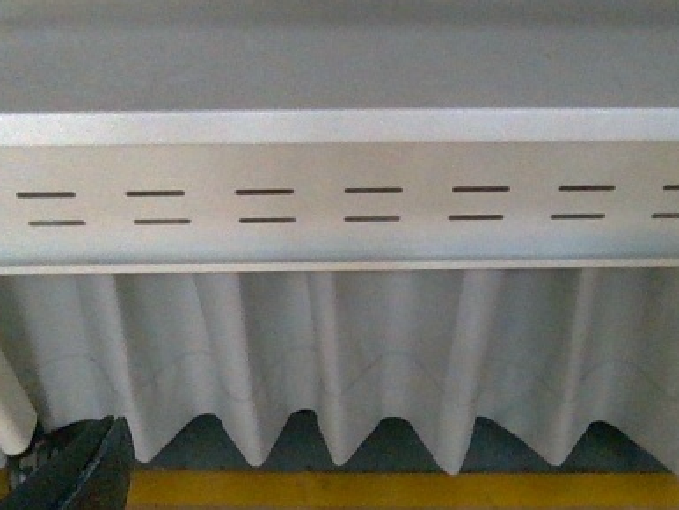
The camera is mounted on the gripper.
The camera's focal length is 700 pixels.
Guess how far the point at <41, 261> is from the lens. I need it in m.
about 0.559 m
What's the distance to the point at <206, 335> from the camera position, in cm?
about 76.1 cm
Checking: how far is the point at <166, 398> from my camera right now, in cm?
about 79.2 cm
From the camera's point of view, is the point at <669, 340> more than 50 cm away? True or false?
true
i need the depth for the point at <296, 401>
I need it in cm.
about 79.8 cm
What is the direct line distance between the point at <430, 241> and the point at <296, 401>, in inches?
about 12.8 in
